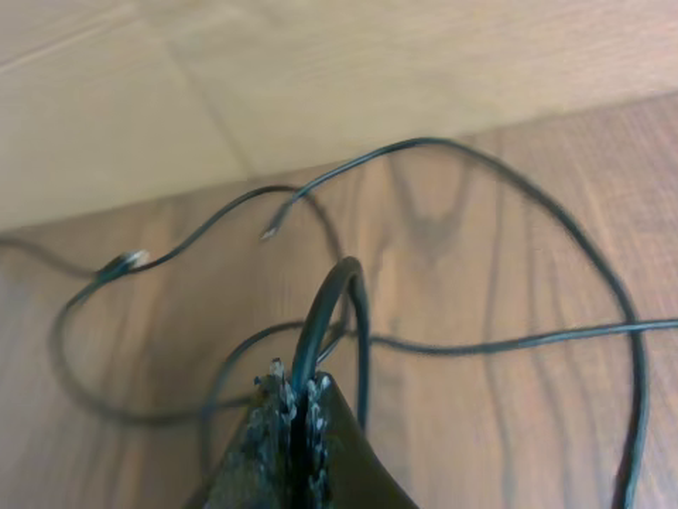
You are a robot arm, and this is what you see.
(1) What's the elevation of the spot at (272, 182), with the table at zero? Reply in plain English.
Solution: Its height is 0 millimetres.
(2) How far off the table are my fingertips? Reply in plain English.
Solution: I'd estimate 192 millimetres.
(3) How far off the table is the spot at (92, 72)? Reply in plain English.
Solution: It's 139 millimetres up.
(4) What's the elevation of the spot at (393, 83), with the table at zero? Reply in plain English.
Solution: It's 65 millimetres up.
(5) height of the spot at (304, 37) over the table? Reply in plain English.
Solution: Its height is 117 millimetres.
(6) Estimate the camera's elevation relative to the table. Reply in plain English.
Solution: It's 284 millimetres up.
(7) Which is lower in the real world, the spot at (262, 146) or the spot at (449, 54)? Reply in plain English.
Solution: The spot at (262, 146) is lower.
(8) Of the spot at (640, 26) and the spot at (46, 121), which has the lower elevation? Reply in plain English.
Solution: The spot at (640, 26) is lower.
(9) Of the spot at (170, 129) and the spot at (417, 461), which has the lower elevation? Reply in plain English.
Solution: It's the spot at (417, 461).
